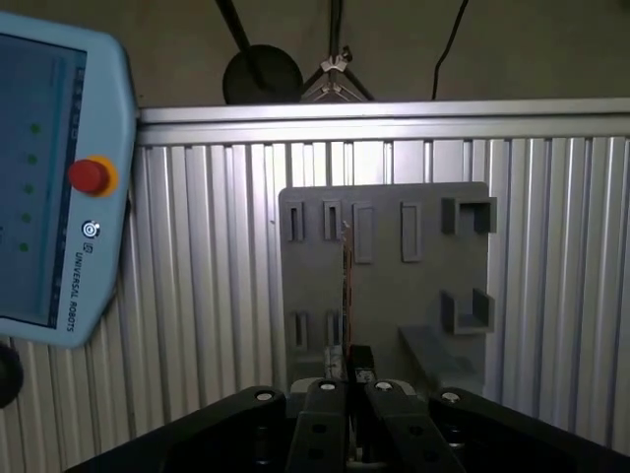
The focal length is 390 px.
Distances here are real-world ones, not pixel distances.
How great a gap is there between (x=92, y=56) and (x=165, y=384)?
1.072 feet

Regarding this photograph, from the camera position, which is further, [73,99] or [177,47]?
[177,47]

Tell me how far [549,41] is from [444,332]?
48.45 inches

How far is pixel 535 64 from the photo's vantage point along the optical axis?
120.8 cm

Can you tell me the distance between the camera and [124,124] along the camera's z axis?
0.34 metres

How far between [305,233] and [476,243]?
0.562ft

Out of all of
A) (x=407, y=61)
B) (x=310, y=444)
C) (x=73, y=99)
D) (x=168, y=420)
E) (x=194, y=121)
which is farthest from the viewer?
(x=407, y=61)

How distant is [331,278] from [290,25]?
1.06 metres

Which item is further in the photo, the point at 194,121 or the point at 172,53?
the point at 172,53

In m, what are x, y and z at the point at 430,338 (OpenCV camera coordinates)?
(0.107, 0.091, 0.362)

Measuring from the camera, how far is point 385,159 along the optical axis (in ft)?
1.27

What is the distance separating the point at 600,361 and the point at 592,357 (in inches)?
0.41

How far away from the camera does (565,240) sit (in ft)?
1.29

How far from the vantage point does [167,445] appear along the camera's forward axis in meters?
0.08

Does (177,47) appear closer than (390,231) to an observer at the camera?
No

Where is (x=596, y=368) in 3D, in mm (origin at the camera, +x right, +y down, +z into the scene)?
(296, 134, 406)

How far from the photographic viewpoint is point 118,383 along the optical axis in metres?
0.41

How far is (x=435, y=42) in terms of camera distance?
1.19 m

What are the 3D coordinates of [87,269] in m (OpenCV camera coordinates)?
(-0.214, 0.027, 0.361)

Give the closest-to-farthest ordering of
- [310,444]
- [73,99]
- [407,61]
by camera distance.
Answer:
1. [310,444]
2. [73,99]
3. [407,61]

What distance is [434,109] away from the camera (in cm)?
37.8

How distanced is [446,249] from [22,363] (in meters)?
0.46

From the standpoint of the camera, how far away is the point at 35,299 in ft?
1.21
